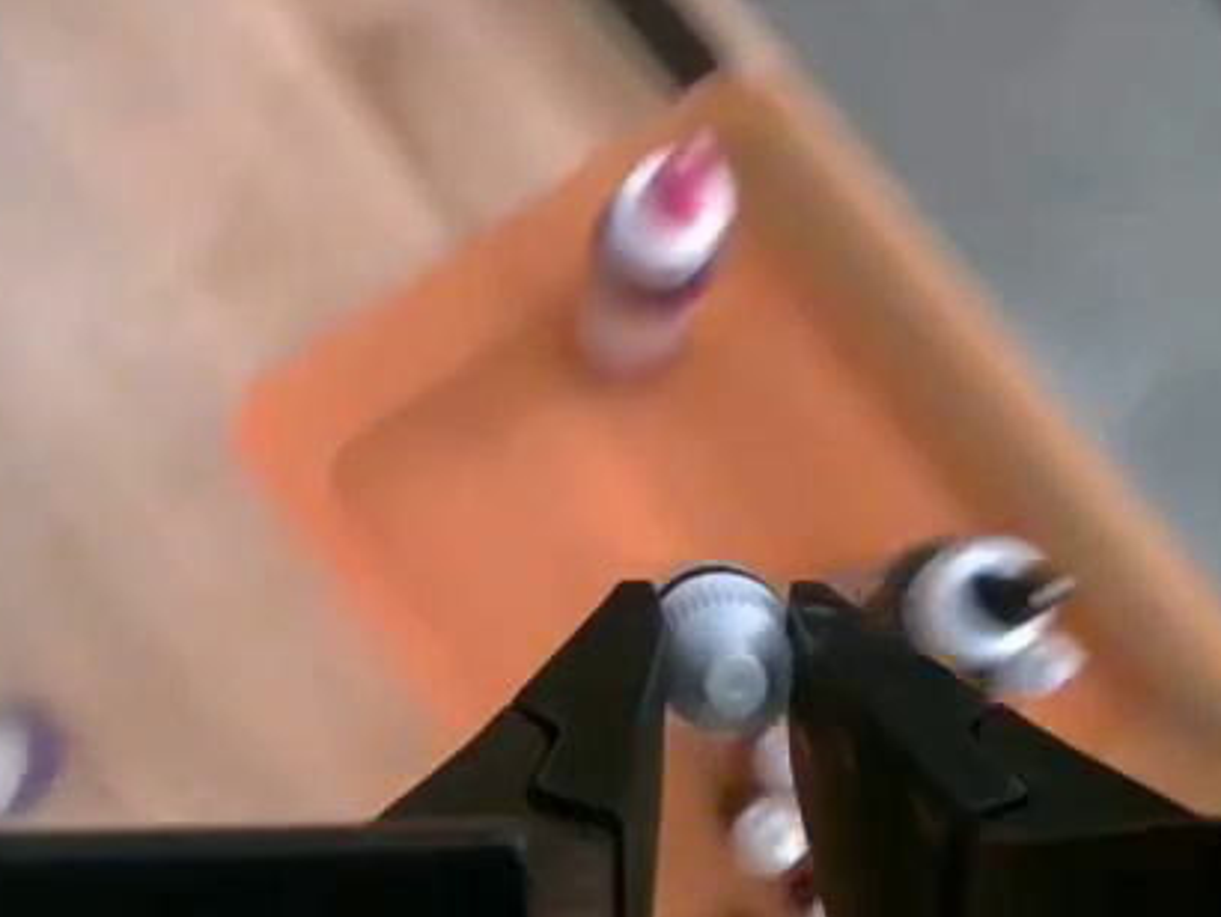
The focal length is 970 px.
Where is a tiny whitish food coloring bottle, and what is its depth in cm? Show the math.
Pixel: (665, 224)
Edge pixels: (599, 229), (710, 274)
Span in the image = √((710 - 599)² + (274 - 229)²) = 120 px
Real span ≈ 2.9 cm
Distance from the camera = focal length × real span / span in the image = 970 × 2.9 / 120 = 23.4 cm
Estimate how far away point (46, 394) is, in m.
0.293
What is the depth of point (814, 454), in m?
0.322
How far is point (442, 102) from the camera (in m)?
0.329
